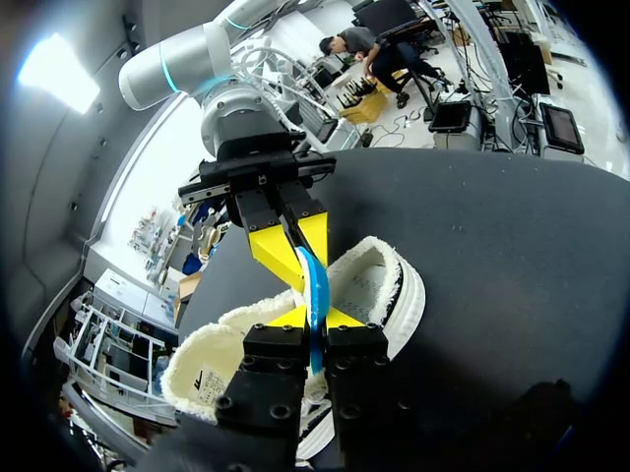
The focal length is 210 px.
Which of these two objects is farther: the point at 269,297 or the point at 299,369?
the point at 269,297

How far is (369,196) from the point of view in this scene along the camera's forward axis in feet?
0.808

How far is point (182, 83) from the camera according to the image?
0.176m

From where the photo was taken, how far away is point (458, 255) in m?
0.138

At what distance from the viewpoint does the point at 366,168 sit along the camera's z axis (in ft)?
0.913

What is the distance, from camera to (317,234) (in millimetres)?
131

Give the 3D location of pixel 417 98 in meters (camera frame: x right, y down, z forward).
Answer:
(0.999, -1.315, 1.585)

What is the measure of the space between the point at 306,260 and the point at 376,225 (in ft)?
0.413

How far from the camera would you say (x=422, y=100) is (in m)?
1.523

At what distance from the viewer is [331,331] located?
0.269ft

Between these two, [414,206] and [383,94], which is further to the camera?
[383,94]

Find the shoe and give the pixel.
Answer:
(385,281)

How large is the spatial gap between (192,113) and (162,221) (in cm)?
247.6

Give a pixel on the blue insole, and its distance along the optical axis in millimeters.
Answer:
[317,281], 99 millimeters

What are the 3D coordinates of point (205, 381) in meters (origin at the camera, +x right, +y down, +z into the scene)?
(-0.075, 0.101, 0.097)

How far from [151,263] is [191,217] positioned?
1.497 m

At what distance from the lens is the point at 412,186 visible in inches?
8.08

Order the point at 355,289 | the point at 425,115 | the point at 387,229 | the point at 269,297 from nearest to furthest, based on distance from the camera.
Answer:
the point at 355,289, the point at 387,229, the point at 269,297, the point at 425,115

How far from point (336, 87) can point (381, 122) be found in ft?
3.424
